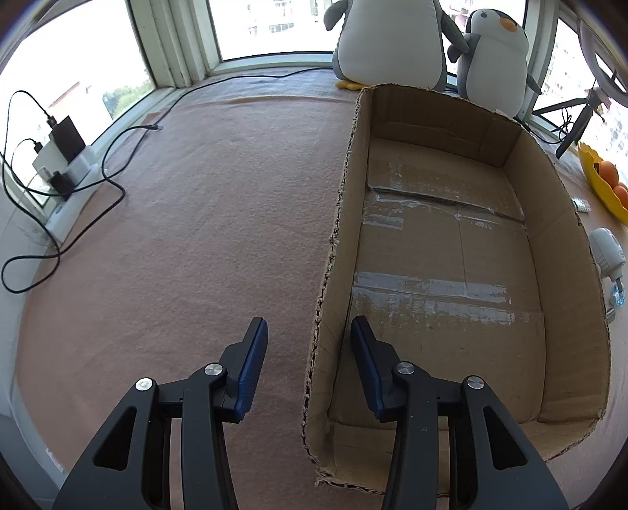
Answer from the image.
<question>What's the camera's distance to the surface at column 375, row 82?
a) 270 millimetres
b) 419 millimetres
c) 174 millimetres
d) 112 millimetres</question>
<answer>a</answer>
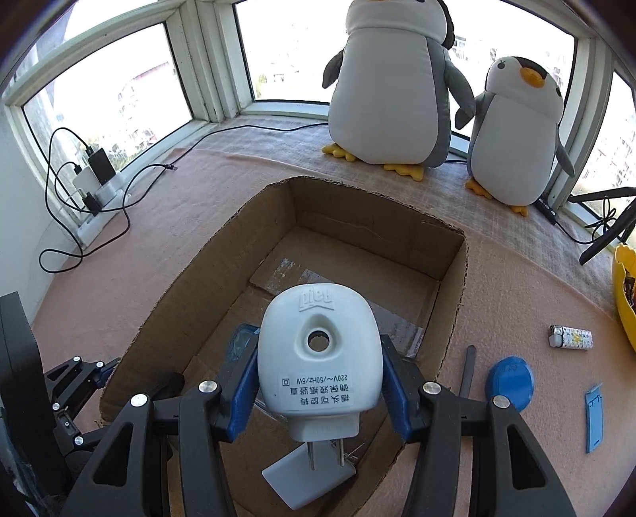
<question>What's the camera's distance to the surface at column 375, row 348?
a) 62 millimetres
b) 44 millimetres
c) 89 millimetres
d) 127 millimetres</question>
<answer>c</answer>
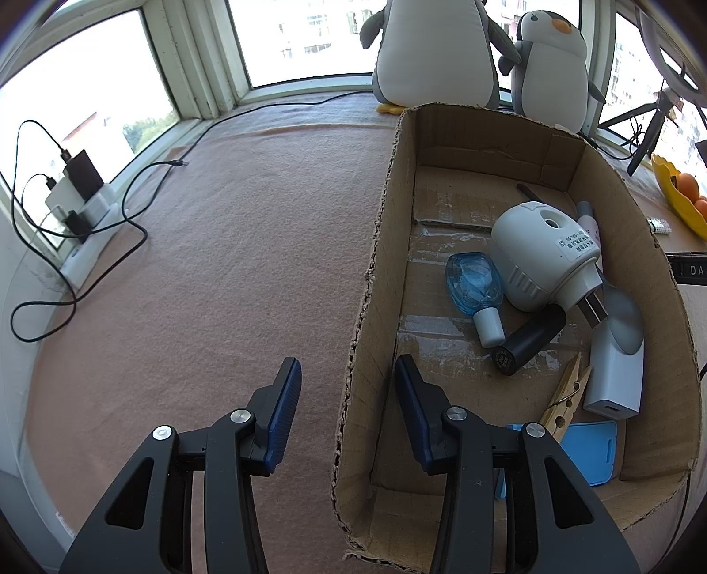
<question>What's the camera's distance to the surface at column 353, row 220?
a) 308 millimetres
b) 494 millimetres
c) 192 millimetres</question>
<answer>c</answer>
